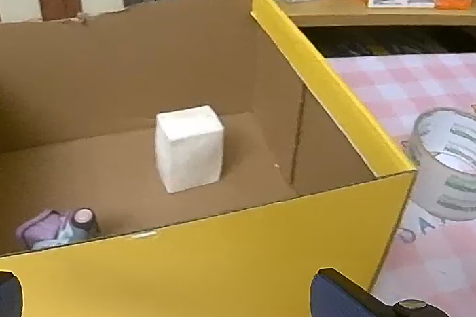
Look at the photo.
Query: If the white cube seen at [191, 134] rested centered on top of the box seen at [32, 116], would it hide the box seen at [32, 116] from a camera looking straight down?
Result: no
Query: If a camera's view just spans the white cube seen at [191, 134], would the box seen at [32, 116] at that same distance fit inside it too?
Result: no
